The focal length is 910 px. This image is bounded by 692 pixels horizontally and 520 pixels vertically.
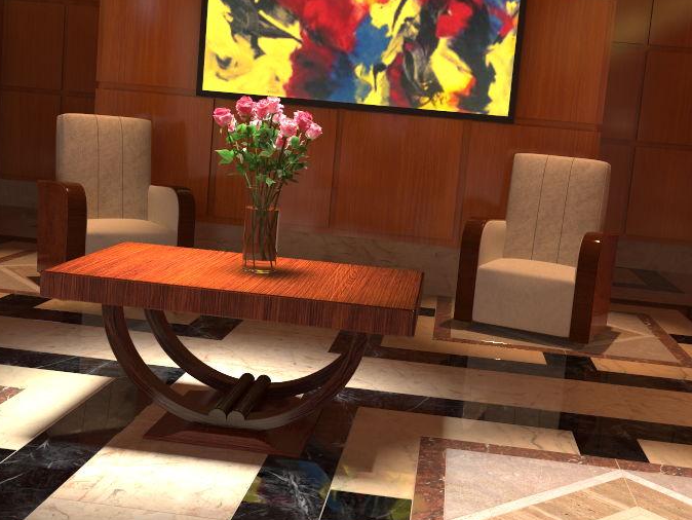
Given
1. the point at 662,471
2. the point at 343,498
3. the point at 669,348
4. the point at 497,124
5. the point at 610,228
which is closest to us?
the point at 343,498

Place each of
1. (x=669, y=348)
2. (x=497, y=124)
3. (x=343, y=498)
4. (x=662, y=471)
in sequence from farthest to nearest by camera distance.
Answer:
1. (x=497, y=124)
2. (x=669, y=348)
3. (x=662, y=471)
4. (x=343, y=498)

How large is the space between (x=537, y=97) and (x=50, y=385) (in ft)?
11.3

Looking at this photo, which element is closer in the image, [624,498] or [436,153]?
[624,498]

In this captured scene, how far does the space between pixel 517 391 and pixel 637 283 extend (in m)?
3.54

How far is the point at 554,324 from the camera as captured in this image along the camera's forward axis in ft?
15.5

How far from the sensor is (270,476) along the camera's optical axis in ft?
9.05

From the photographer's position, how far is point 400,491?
2721 mm

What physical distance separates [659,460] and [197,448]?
158 cm

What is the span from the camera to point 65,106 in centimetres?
818

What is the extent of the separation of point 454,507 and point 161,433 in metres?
0.99

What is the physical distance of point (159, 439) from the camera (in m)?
2.97

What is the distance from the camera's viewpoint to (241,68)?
18.6ft

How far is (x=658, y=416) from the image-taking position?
3662 millimetres

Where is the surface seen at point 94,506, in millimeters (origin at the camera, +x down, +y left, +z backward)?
(656, 670, -2467)

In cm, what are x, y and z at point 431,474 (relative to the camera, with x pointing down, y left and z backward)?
(67, -27, -287)

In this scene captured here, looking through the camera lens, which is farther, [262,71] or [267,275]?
[262,71]

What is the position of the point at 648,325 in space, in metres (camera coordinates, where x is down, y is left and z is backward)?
(0.39, -1.82, -5.46)

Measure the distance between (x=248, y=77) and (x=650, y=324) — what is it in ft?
9.51

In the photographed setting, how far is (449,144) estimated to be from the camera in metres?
5.66

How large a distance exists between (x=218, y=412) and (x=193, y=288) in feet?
1.50

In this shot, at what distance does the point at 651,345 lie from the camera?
4.91 meters
